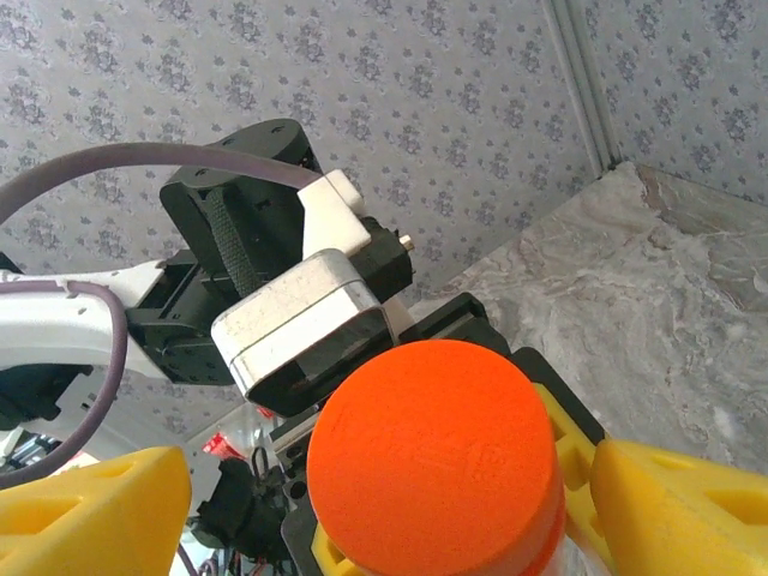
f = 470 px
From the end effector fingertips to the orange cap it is 11 mm.
